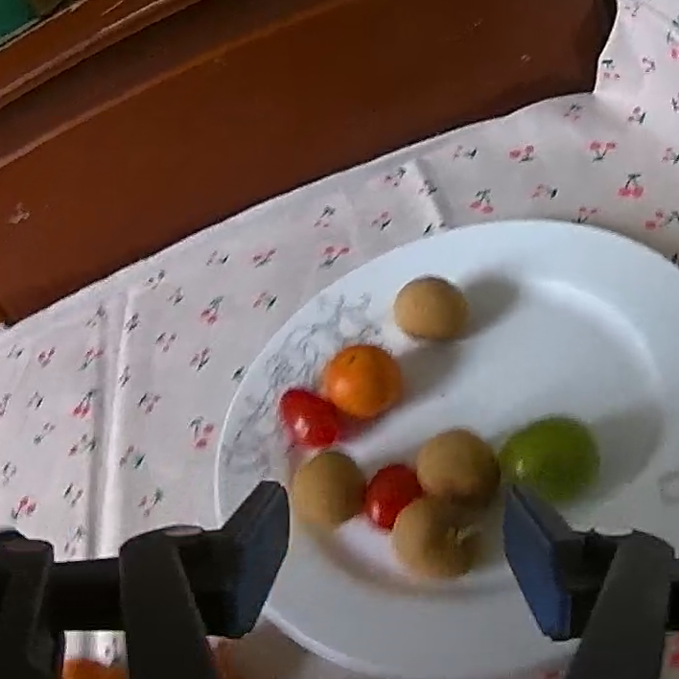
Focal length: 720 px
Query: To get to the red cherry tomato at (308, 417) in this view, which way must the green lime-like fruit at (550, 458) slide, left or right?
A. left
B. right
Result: A.
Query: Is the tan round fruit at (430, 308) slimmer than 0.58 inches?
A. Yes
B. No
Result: B.
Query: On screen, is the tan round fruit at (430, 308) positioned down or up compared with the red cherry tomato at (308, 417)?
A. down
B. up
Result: B.
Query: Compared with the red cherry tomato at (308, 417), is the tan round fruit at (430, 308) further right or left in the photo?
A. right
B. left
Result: A.
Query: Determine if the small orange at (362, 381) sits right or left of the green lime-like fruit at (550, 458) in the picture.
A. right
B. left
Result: B.
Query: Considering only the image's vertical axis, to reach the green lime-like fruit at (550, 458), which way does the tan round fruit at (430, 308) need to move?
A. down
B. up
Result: A.
